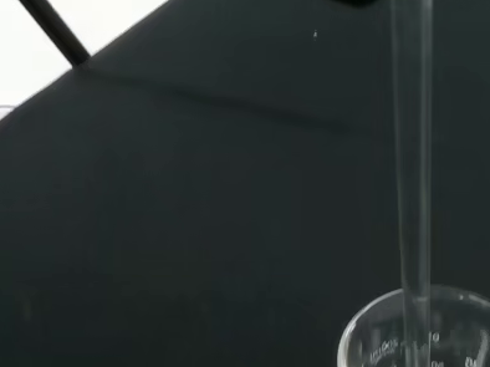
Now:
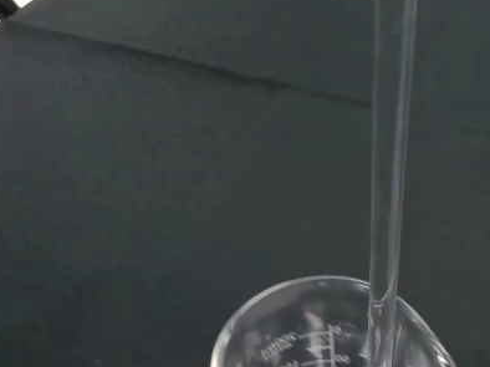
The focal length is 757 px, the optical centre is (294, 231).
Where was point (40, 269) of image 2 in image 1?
[132, 292]
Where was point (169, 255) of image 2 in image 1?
[251, 279]
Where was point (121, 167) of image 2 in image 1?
[199, 199]
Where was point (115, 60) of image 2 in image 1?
[185, 103]
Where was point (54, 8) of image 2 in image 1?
[124, 56]
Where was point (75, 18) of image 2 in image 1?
[144, 65]
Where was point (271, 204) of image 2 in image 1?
[343, 233]
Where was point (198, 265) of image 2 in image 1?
[279, 288]
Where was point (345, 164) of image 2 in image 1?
[409, 197]
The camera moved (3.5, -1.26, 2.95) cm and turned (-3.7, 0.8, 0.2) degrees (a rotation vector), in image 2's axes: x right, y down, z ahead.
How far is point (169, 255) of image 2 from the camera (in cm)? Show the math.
Match in image 1: (251, 279)
Lens distortion: small
With the camera's turn undone = (251, 279) rotated by (3.7, -0.8, -0.2) degrees = (241, 230)
Shift in x = 241 − 169 = 72 px
Pixels from centre = 241 − 294 = -53 px
Depth = (focal length × move right − pixels from centre × move ahead) / shift = (757 × 3.5 − (-53) × 2.95) / 72 = (2649.5 − (-156.35)) / 72 = 2805.85 / 72 = 39.0 cm
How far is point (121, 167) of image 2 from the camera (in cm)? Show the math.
Match in image 1: (199, 199)
Lens distortion: small
With the camera's turn undone = (199, 199) rotated by (3.7, -0.8, -0.2) degrees = (188, 150)
Shift in x = 188 − 121 = 67 px
Pixels from centre = 188 − 294 = -106 px
Depth = (focal length × move right − pixels from centre × move ahead) / shift = (757 × 3.5 − (-106) × 2.95) / 67 = (2649.5 − (-312.7)) / 67 = 2962.2 / 67 = 44.2 cm
